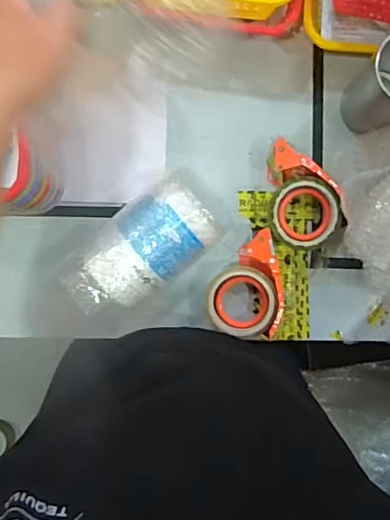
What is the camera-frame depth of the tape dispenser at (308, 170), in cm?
70.4
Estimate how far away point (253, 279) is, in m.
0.68
